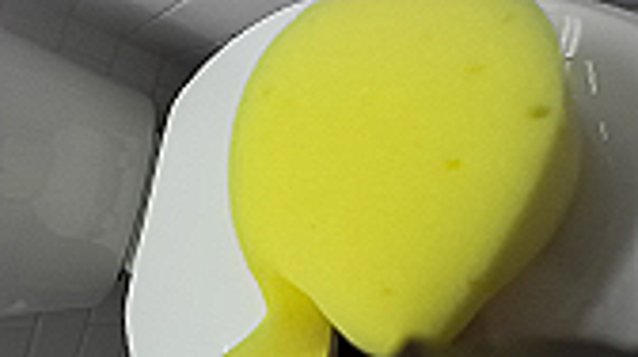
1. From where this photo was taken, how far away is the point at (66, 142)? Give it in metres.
Maybe 0.42 metres.
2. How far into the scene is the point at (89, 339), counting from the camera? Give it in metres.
Estimated at 0.64 metres.
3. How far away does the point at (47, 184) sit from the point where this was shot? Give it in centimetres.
Close to 40 centimetres.
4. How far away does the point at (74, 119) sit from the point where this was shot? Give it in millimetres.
Depth: 422 millimetres.
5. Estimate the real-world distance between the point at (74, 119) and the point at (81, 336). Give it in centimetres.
Best guess: 45 centimetres.
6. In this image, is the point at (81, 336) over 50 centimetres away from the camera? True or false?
True.
